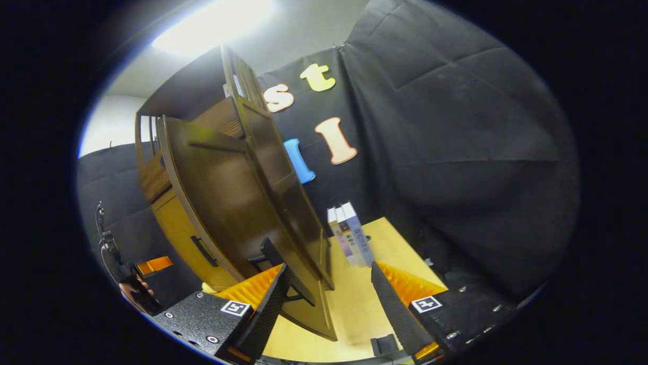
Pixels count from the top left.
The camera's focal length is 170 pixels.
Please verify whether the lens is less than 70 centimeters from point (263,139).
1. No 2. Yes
2
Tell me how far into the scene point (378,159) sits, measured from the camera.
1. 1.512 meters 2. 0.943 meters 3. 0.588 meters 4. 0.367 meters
2
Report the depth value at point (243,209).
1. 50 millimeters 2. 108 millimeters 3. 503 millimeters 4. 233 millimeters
4
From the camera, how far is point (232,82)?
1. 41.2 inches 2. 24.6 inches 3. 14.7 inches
3
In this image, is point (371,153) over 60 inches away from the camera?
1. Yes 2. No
2
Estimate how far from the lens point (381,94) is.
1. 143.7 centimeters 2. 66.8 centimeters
2
